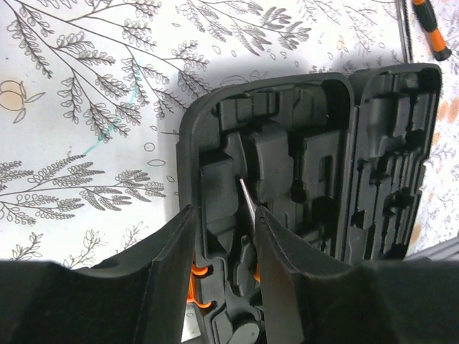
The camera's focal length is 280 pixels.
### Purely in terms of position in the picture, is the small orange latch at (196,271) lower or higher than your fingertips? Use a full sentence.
In the picture, the small orange latch at (196,271) appears lower than the fingertips.

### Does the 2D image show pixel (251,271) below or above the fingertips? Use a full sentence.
Pixel (251,271) appears below the fingertips in the 2D image.

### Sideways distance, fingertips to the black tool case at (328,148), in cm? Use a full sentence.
For the fingers to line up with the black tool case at (328,148), the hand should shift 8.2 centimetres right.

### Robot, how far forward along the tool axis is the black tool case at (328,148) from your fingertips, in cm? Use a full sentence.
To be level with the black tool case at (328,148), the gripper must still advance 7.8 centimetres.

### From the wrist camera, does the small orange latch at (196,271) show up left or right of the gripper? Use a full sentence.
In this image, the small orange latch at (196,271) sits on the gripper's left.

